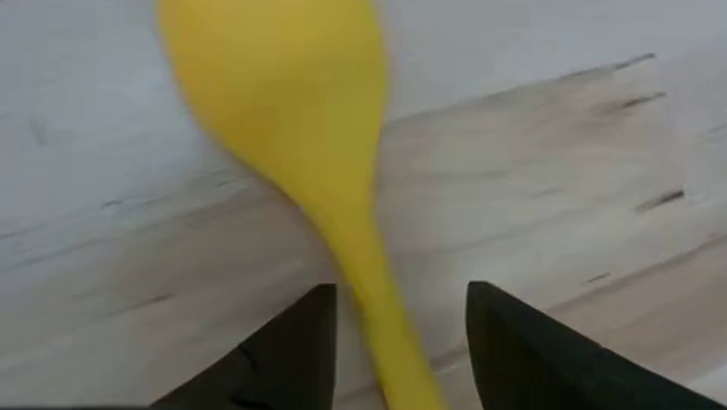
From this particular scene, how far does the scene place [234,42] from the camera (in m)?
0.098

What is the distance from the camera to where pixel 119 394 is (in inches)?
3.81

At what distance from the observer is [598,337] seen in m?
0.129

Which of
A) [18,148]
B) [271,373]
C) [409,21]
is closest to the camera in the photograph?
[271,373]

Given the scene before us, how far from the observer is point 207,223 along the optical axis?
10.1cm

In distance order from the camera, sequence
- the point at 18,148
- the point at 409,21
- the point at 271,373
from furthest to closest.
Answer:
the point at 409,21 → the point at 18,148 → the point at 271,373

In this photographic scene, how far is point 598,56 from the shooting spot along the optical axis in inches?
5.01

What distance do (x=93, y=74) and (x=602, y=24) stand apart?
0.376 feet

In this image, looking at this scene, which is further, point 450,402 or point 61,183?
point 450,402

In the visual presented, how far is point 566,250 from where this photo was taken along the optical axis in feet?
0.412

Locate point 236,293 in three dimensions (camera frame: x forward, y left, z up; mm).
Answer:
(103, 25, -18)

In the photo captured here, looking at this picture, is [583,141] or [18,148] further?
[583,141]

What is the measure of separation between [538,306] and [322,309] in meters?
0.060

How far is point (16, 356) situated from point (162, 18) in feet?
0.221

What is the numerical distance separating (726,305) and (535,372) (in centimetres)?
10.1

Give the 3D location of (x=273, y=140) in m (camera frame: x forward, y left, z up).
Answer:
(0.101, 0.018, 0.013)

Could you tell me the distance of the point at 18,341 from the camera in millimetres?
92

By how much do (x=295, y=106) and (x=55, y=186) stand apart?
0.152 ft

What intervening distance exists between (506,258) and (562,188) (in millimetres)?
22

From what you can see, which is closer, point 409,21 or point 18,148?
point 18,148

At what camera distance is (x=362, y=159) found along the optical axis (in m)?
0.106

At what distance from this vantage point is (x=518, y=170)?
121 millimetres

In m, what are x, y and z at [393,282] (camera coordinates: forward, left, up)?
(0.112, -0.006, -0.017)
